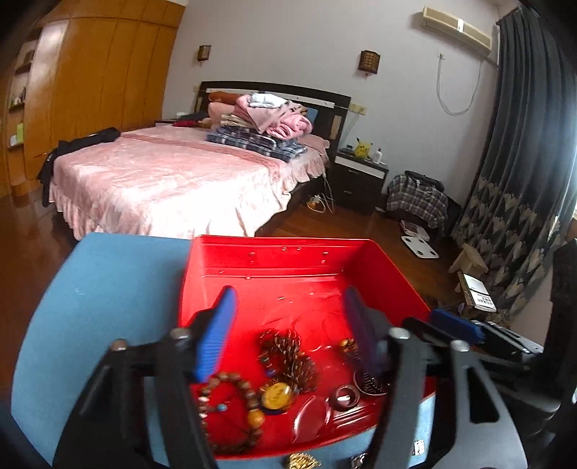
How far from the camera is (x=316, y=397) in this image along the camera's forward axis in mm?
171

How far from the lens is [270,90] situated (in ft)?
6.76

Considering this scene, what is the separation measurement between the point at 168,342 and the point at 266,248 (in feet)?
0.70

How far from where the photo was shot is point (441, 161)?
178.9 cm

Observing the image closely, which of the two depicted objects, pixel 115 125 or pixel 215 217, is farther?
pixel 115 125

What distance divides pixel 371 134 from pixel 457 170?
98.8 centimetres

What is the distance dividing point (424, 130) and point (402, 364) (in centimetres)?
239.3

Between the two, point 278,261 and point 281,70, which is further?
point 281,70

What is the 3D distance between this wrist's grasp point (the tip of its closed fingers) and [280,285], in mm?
169

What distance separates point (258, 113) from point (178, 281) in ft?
3.73

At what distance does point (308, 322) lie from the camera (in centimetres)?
25.3

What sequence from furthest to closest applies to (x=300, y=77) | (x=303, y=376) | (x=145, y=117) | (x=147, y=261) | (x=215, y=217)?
(x=145, y=117)
(x=300, y=77)
(x=215, y=217)
(x=147, y=261)
(x=303, y=376)

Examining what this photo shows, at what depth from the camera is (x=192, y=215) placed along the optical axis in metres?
0.61

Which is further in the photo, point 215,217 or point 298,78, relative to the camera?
point 298,78

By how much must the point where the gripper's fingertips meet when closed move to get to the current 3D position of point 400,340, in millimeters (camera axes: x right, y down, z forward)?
(40, 3, -63)

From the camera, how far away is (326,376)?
0.632 ft

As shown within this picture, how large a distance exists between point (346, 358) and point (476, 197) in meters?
2.10

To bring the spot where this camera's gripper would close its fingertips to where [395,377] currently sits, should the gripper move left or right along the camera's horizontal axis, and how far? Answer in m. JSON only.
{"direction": "right", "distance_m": 0.031}

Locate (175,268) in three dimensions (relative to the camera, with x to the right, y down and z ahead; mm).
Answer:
(-161, 44, 280)

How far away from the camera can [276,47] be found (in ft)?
5.96

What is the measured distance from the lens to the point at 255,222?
0.96m

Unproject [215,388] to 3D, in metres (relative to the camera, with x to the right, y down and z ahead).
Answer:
(-0.068, 0.137, 0.159)

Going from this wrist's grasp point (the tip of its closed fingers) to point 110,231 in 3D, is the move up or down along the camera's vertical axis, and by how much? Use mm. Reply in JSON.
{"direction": "up", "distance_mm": 51}

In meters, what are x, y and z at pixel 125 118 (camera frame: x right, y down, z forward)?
(-2.300, -1.659, 2.116)

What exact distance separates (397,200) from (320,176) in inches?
30.21

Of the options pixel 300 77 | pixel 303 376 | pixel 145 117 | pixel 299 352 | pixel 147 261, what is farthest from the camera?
pixel 145 117

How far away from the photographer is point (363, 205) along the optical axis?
1.92 metres
